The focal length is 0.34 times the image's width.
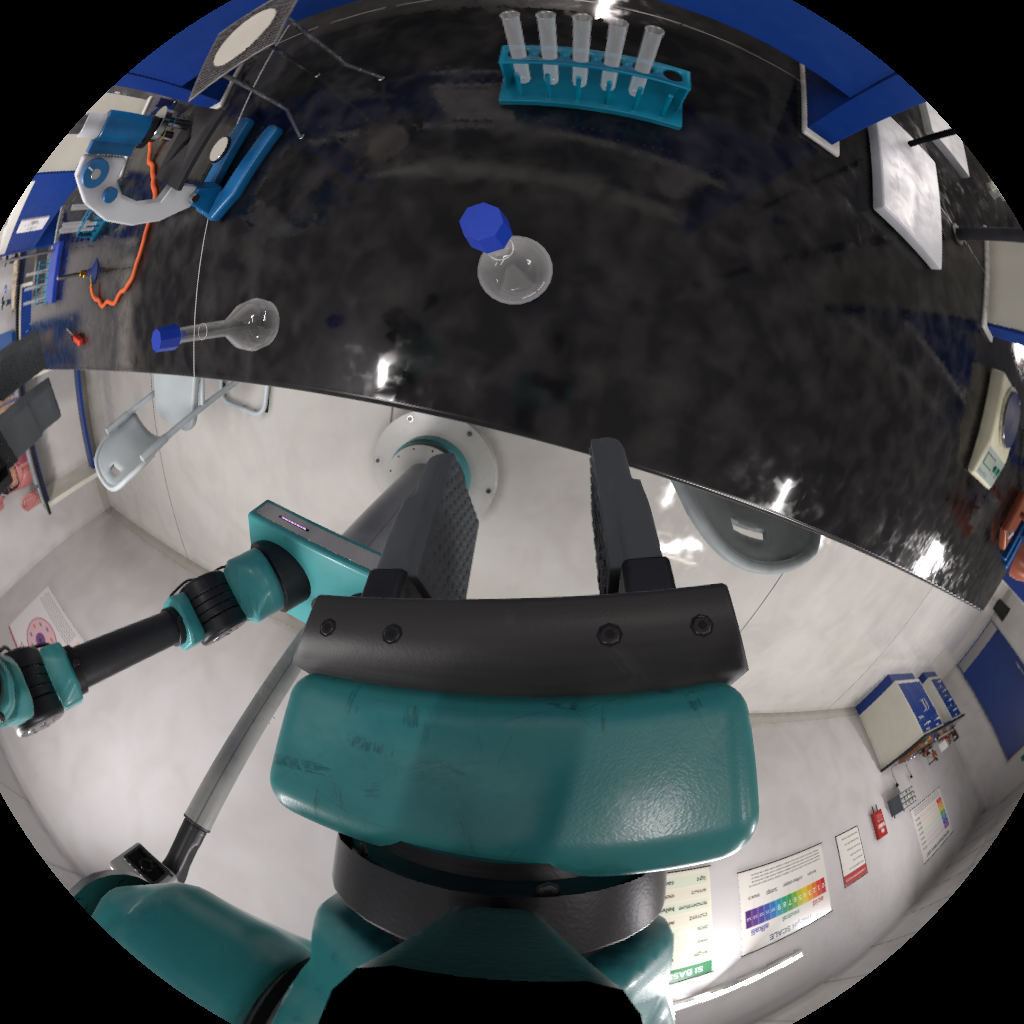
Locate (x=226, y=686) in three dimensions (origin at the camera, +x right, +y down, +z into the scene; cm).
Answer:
(-173.9, 106.3, 145.6)

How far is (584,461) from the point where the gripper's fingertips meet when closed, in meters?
1.26

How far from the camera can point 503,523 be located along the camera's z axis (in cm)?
152.2

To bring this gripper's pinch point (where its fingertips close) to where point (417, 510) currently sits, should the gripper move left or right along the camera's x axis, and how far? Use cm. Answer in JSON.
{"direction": "left", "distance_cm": 3.4}

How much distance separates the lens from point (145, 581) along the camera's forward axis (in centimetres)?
172.7

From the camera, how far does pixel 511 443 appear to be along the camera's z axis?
4.423 feet

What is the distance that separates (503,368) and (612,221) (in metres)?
0.21

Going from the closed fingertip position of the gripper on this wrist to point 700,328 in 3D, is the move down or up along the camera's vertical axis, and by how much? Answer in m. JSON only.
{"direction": "up", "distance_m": 0.197}

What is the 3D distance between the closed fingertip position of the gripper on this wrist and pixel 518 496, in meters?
1.32

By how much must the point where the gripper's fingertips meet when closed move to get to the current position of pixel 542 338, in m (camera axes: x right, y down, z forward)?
(0.027, -0.181, 0.223)

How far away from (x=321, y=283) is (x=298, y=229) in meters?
0.10

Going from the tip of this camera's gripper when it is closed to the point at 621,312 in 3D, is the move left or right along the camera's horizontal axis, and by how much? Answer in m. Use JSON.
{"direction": "right", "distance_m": 0.113}

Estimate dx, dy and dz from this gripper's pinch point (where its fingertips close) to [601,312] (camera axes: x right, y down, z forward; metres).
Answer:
(0.091, -0.206, 0.201)

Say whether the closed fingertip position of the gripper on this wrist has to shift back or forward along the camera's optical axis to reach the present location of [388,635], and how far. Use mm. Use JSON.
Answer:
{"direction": "back", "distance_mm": 64}

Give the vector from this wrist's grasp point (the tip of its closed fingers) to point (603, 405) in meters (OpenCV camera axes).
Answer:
(0.098, -0.112, 0.250)

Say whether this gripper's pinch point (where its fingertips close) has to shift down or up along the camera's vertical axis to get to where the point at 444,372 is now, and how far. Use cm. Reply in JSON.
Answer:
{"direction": "up", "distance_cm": 15.3}

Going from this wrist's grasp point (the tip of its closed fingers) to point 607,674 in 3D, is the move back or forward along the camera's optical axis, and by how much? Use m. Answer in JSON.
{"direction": "back", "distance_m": 0.076}

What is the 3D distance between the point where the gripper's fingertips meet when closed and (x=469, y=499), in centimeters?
2.3

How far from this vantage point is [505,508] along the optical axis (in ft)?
4.88

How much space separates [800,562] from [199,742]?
2.62m
